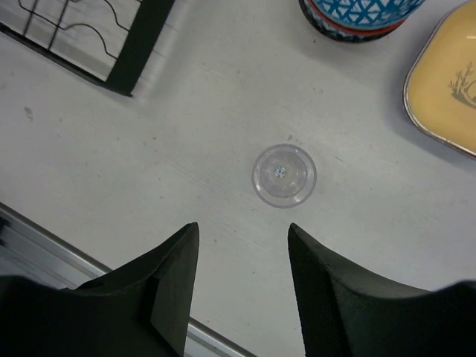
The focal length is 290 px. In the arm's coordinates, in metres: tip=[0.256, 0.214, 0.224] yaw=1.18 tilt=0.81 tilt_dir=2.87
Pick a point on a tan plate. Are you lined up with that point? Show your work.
Tan plate: at (440, 83)
Spot straight below the gripper: (265, 184)
Offset right in the picture ~ 0.191 m
Offset up in the picture ~ 0.112 m
Picture right, in the arm's axes = (cos(yaw), sin(yaw)) = (cos(1.18), sin(1.18)) = (0.381, 0.925)
Picture up, in the arm's axes = (-sin(yaw), cos(yaw)) = (-0.925, 0.381)
Move = offset right * picture right + offset up * picture up = 0.191 * (0.381, 0.925) + 0.112 * (-0.925, 0.381) = (-0.031, 0.219) m
Goal = tip + move = (0.256, 0.214) + (-0.031, 0.219) = (0.225, 0.433) m
Distance to move = sqrt((-0.031)**2 + 0.219**2) = 0.221 m
Lined up (within 0.02 m)? 0.221 >= 0.02, so no
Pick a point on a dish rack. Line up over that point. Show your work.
Dish rack: at (103, 40)
Spot straight below the gripper: (265, 184)
Offset right in the picture ~ -0.195 m
Offset up in the picture ~ 0.175 m
Picture right, in the arm's axes = (cos(yaw), sin(yaw)) = (cos(1.18), sin(1.18)) = (0.381, 0.925)
Picture up, in the arm's axes = (-sin(yaw), cos(yaw)) = (-0.925, 0.381)
Move = offset right * picture right + offset up * picture up = -0.195 * (0.381, 0.925) + 0.175 * (-0.925, 0.381) = (-0.236, -0.114) m
Goal = tip + move = (0.256, 0.214) + (-0.236, -0.114) = (0.020, 0.100) m
Distance to move = sqrt((-0.236)**2 + (-0.114)**2) = 0.262 m
Lined up before moving (within 0.02 m)? 0.262 >= 0.02, so no
